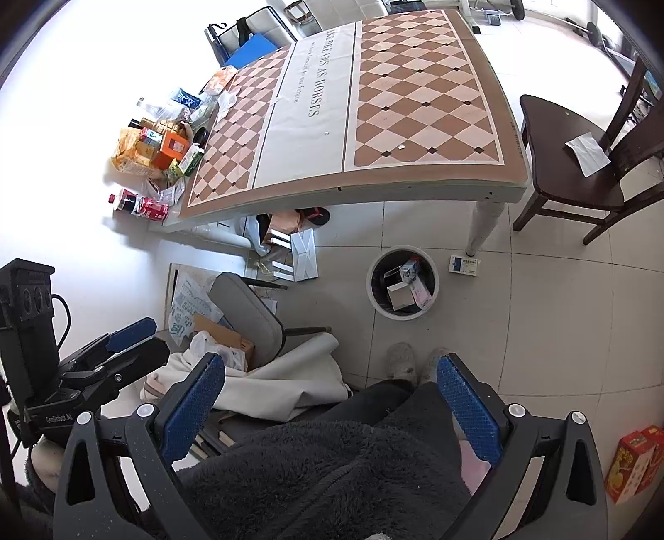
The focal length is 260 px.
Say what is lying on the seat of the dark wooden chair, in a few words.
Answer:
A crumpled white paper or tissue
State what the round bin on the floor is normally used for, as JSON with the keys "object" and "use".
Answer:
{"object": "round bin", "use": "holding trash"}
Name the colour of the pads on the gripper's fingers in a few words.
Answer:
Dark blue
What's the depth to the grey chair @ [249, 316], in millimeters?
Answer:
940 mm.
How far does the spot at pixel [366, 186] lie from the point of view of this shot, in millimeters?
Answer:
458 mm.
